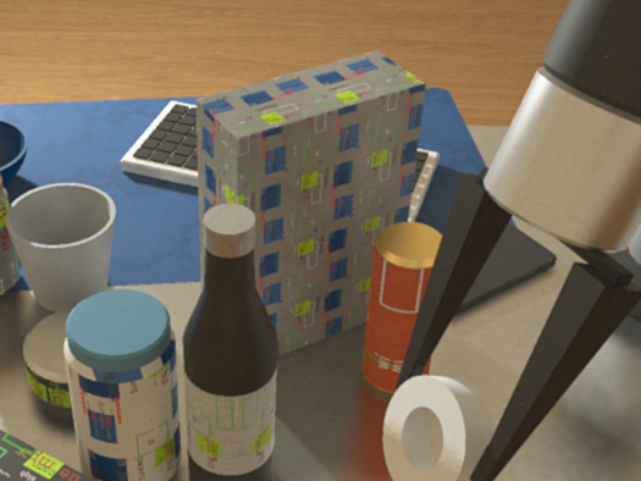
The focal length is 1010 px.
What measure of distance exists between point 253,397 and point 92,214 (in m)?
0.304

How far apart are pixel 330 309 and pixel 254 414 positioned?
0.194m

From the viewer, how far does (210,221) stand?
1.903 feet

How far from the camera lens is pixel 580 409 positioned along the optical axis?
2.617ft

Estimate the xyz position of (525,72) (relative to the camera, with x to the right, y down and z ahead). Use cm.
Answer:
(52.2, -42.9, 263.2)

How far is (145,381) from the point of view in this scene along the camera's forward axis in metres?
0.638

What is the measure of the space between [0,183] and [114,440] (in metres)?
0.266

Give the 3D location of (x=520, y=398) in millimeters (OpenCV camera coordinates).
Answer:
(90, 72, 467)

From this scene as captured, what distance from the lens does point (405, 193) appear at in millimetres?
799

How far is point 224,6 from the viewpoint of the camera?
2874 millimetres

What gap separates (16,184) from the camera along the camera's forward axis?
997 millimetres

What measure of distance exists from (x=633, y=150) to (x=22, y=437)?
50.5 cm

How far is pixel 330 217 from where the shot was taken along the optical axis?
0.766 m

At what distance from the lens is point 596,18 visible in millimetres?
420
